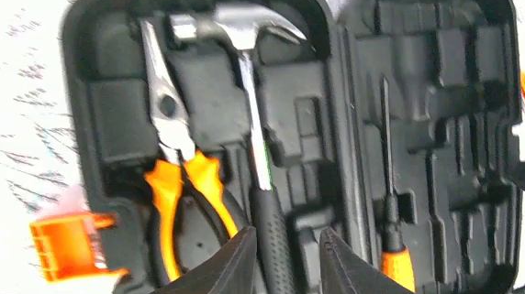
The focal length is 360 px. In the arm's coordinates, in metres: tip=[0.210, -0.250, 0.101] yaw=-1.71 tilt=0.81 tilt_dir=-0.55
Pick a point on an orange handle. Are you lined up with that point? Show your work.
Orange handle: at (396, 264)
Where the gripper would land if lowered straight down: (241, 204)
Gap right in the picture ≈ 0.111 m
Gap up in the picture ≈ -0.050 m
Picture right, in the arm's axes = (cos(yaw), sin(yaw)) = (cos(-1.71), sin(-1.71)) = (-0.139, -0.990)
Picture up, in the arm's axes = (-sin(yaw), cos(yaw)) = (0.990, -0.139)
Move = gap right × picture right + gap up × picture up = 0.111 × (-0.139, -0.990) + (-0.050) × (0.990, -0.139) = (-0.065, -0.103) m
New position = tip + move = (0.210, -0.250) + (-0.065, -0.103) = (0.145, -0.353) m
Distance to move = √((-0.065)² + (-0.103)²) = 0.122 m
Lined up (within 0.02 m)? 0.122 ≥ 0.02, so no
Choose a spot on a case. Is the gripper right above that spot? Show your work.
Case: at (438, 35)
Where the gripper would land if lowered straight down: (241, 204)
Gap right in the picture ≈ 0.136 m
Gap up in the picture ≈ 0.110 m
Picture right, in the arm's axes = (cos(yaw), sin(yaw)) = (cos(-1.71), sin(-1.71)) = (-0.139, -0.990)
Picture up, in the arm's axes = (-sin(yaw), cos(yaw)) = (0.990, -0.139)
Move = gap right × picture right + gap up × picture up = 0.136 × (-0.139, -0.990) + 0.110 × (0.990, -0.139) = (0.090, -0.150) m
New position = tip + move = (0.210, -0.250) + (0.090, -0.150) = (0.300, -0.400) m
Distance to move = √(0.090² + (-0.150)²) = 0.175 m
Lined up (within 0.02 m)? 0.175 ≥ 0.02, so no
